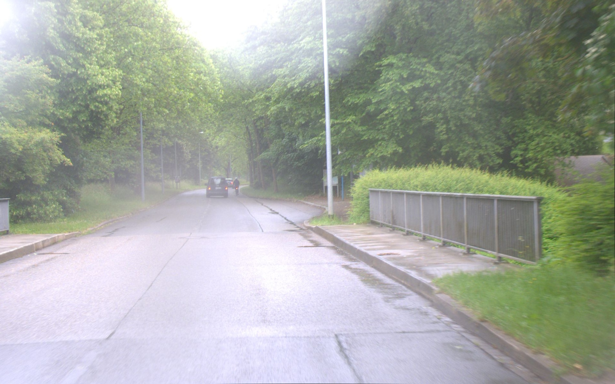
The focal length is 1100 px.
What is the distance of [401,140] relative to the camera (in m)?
36.6

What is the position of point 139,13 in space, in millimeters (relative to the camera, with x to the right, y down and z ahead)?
(-7567, -7925, 50129)

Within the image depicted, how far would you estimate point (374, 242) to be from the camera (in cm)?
2230

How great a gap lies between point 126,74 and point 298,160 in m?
38.2

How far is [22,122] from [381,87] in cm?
1258

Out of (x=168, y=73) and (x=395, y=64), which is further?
(x=168, y=73)

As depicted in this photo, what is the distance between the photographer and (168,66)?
51.0 m

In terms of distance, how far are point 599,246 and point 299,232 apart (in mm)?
18458

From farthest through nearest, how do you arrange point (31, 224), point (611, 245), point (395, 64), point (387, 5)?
point (395, 64) → point (387, 5) → point (31, 224) → point (611, 245)

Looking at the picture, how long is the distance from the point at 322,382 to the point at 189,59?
45246 millimetres

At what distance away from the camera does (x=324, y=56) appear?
37.6m

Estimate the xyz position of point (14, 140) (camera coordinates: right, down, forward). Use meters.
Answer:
(-8.24, -1.36, 31.08)

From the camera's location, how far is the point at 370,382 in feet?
26.6

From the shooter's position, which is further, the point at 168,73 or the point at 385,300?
the point at 168,73

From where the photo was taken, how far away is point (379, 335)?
420 inches

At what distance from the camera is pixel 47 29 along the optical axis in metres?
40.1

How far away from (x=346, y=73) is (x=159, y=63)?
48.9 feet

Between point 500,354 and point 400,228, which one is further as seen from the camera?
point 400,228

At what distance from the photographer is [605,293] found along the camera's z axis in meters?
11.1

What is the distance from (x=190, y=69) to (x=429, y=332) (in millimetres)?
42592

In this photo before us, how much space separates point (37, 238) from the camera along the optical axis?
2736cm

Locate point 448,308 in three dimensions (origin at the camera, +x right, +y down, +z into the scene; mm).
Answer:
(1682, 1413, 12895)

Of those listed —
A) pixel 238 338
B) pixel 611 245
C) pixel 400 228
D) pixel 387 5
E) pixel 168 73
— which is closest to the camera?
pixel 238 338
